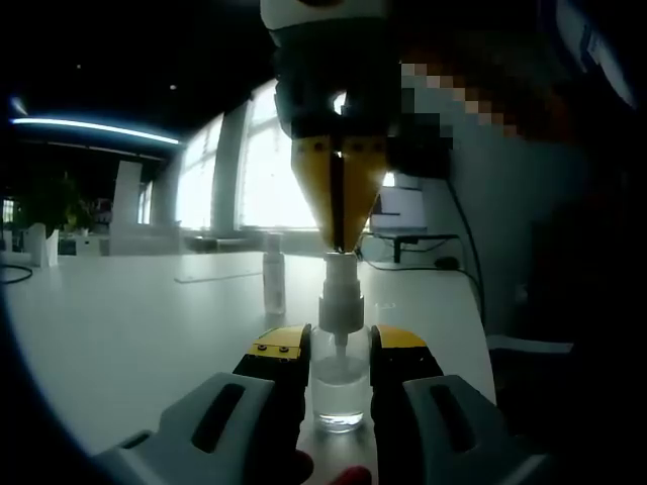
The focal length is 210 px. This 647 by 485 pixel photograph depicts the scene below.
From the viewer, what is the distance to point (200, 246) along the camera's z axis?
177.9 cm

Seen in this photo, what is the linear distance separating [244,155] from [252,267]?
1.897 m

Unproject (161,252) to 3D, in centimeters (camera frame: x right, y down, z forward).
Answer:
(-88.8, 8.8, 86.5)

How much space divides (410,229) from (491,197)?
1.545 feet

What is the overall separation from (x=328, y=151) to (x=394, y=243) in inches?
35.59

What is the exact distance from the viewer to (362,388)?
0.092m

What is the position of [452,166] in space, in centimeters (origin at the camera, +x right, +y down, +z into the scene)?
(62.5, -35.7, 94.5)

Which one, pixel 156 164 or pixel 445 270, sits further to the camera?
pixel 156 164

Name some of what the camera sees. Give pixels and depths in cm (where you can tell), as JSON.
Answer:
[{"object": "white table", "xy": [131, 333]}, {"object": "monitor", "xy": [404, 214], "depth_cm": 98.6}, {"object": "clear cover", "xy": [342, 271]}, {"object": "clear pump bottle", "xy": [339, 389]}]

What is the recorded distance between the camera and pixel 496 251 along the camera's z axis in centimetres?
83.2

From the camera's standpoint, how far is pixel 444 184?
3.168 feet

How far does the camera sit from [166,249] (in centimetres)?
89.3

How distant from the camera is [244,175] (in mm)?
2160

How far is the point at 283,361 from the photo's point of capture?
0.238ft

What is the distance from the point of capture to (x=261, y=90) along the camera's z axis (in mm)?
2129

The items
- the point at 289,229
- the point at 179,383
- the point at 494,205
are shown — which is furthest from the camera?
the point at 289,229

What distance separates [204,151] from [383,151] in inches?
136.90

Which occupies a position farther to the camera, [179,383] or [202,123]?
[202,123]
